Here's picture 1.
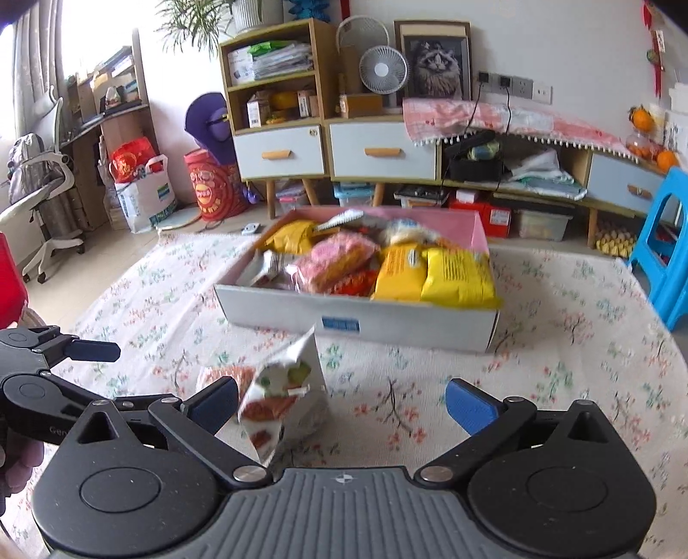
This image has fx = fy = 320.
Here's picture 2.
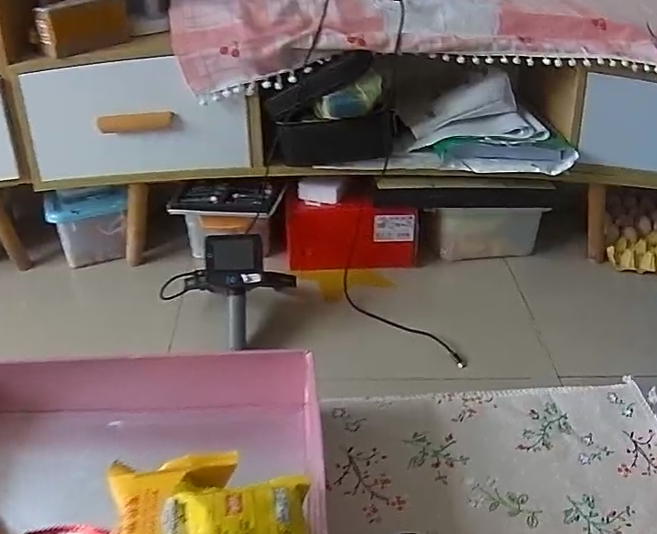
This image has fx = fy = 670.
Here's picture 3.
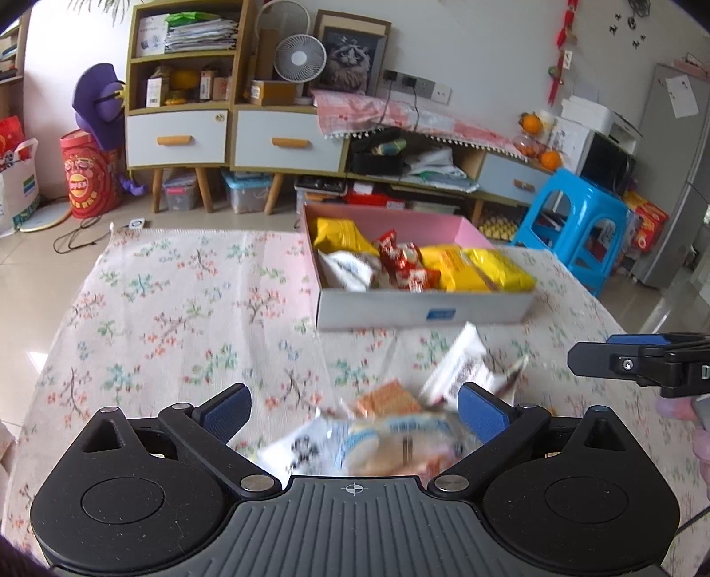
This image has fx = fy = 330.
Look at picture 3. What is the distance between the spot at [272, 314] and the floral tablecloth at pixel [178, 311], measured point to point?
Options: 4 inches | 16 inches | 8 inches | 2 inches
4 inches
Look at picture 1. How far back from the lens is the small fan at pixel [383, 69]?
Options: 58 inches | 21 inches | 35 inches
35 inches
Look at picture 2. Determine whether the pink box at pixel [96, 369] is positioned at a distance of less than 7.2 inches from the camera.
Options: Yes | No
No
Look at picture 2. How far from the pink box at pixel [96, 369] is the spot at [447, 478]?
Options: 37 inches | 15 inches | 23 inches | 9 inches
9 inches
